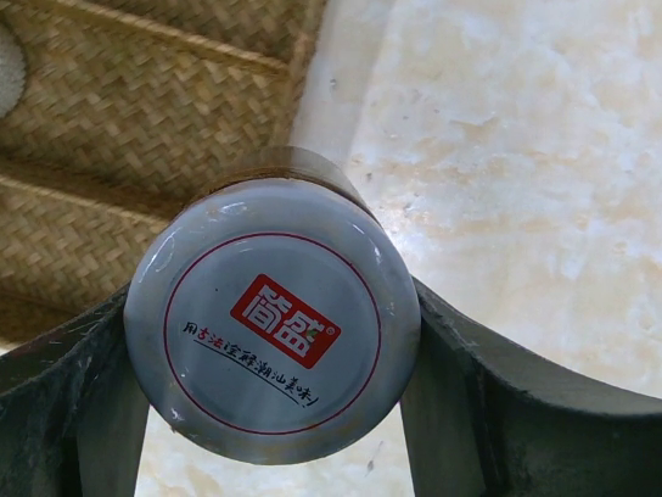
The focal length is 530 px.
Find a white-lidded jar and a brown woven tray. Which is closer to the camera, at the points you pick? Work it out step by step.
White-lidded jar: at (271, 314), depth: about 10.5 cm
Brown woven tray: at (157, 4), depth: about 29.1 cm
Compare the depths: 10.5 < 29.1
Closer to the camera: white-lidded jar
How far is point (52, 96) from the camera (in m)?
0.299
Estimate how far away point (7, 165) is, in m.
0.275
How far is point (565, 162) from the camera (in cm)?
30.4
